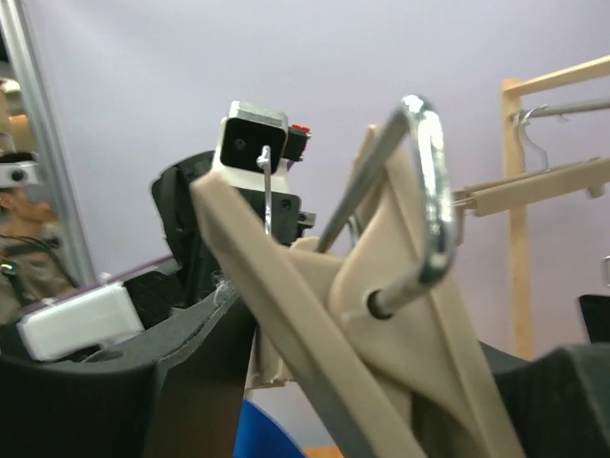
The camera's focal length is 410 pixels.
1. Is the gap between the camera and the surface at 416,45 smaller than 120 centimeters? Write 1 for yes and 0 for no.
1
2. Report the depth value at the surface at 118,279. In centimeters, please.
About 41.9 centimeters.
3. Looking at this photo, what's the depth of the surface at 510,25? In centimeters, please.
About 61.7 centimeters.
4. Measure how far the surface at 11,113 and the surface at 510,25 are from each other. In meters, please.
About 5.078 meters.
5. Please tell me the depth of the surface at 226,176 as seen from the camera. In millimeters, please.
About 289 millimeters.
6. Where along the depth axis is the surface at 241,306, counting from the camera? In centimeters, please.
About 12.1 centimeters.
